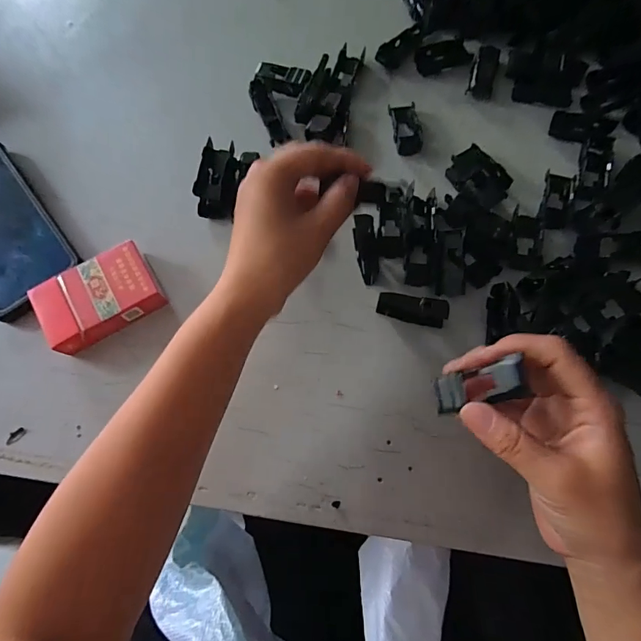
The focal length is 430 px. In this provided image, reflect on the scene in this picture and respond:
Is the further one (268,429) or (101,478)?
(268,429)

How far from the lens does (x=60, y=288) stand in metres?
0.333

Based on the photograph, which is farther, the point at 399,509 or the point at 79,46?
the point at 79,46

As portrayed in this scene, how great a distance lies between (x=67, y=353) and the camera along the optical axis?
1.085 feet

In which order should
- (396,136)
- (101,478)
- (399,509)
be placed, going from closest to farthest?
(101,478), (399,509), (396,136)

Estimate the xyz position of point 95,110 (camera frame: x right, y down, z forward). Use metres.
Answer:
(-0.218, -0.203, 0.424)

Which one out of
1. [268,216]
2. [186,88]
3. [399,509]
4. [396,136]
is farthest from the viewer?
[186,88]

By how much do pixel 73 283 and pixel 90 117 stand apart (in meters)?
0.191

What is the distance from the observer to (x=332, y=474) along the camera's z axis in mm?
301

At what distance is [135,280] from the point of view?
1.095ft

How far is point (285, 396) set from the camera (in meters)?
0.319

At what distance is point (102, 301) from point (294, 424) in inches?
6.80

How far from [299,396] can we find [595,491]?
0.190 meters

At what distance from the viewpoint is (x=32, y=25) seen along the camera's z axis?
0.463m

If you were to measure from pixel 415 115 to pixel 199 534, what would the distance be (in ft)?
1.524

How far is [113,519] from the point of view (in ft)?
0.677

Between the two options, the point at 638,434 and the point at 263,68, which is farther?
the point at 263,68

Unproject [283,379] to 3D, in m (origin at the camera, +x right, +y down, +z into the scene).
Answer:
(-0.028, 0.045, 0.323)

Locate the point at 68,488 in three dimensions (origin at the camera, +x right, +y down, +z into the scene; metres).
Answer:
(-0.124, 0.083, 0.209)

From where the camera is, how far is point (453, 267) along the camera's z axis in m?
0.348

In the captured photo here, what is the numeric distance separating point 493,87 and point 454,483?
14.27 inches

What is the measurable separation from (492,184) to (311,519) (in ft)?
1.003

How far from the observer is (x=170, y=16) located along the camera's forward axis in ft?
1.542
